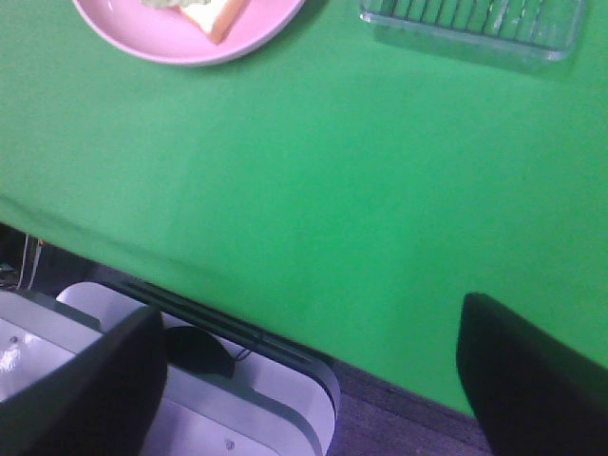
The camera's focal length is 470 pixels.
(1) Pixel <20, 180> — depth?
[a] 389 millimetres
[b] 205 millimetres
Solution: [a]
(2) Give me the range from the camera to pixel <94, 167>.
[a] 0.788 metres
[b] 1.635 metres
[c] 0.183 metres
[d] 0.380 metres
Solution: [d]
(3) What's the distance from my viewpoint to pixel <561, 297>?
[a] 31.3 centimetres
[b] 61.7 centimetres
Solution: [a]
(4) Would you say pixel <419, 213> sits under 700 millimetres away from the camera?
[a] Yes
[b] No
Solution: [a]
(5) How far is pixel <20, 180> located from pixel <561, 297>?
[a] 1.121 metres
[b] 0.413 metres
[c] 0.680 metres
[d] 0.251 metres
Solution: [b]
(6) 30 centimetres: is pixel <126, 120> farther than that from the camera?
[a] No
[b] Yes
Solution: [b]
